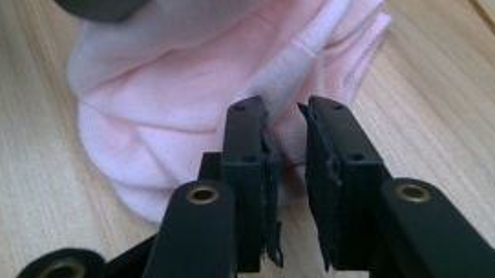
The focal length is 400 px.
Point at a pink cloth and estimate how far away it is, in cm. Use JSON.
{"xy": [262, 22], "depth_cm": 10.6}
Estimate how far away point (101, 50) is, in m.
0.092
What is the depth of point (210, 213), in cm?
5.6
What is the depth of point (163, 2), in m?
0.079
